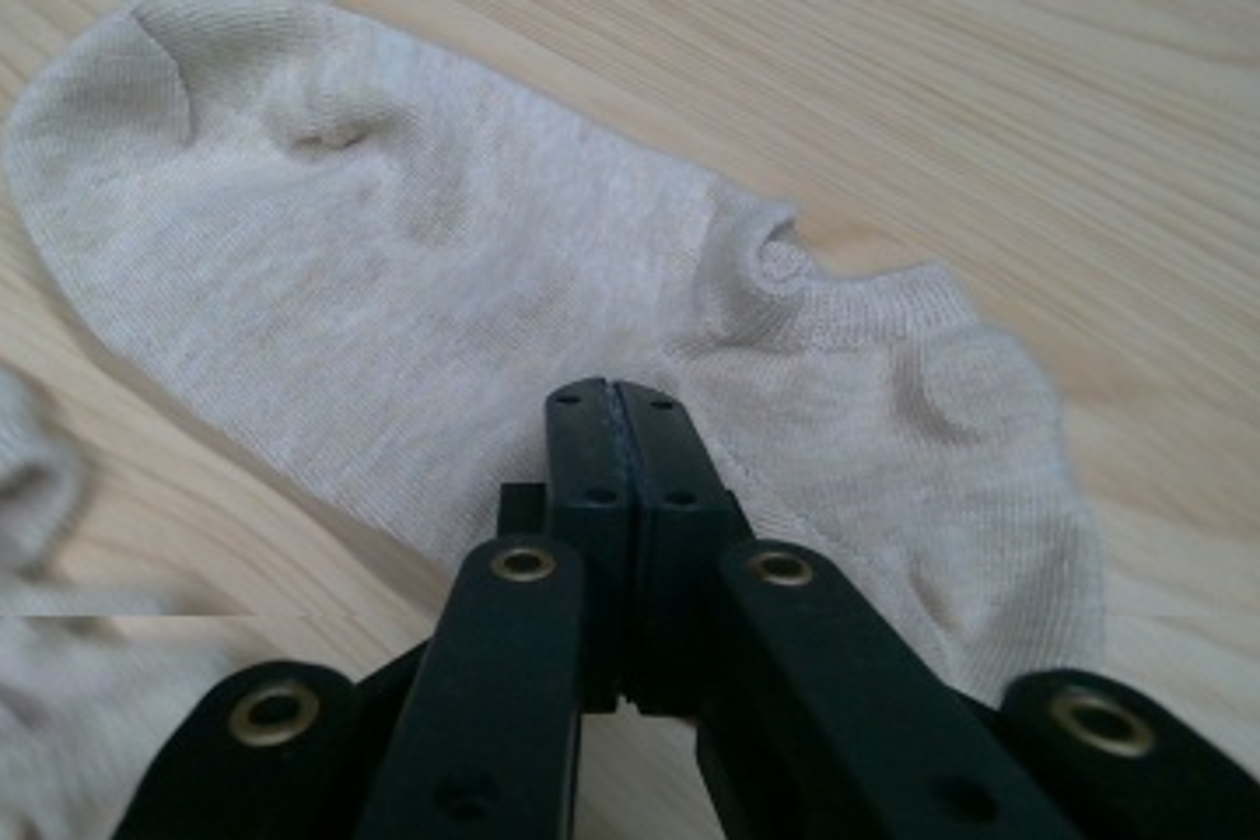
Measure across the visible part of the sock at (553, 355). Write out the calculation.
Actual size: about 15.5 cm
Edge pixels: (12, 115), (1097, 597)
Apparent size = sqrt((1097 - 12)^2 + (597 - 115)^2) = 1187 px
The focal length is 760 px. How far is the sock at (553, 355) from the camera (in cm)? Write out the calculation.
Depth = focal length * actual size / apparent size = 760 * 15.5 / 1187 = 9.9 cm
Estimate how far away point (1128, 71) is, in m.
0.159
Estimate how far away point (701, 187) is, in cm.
11.9
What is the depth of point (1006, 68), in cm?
15.7
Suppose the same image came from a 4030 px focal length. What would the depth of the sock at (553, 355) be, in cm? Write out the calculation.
Depth = focal length * actual size / apparent size = 4030 * 15.5 / 1187 = 52.6 cm
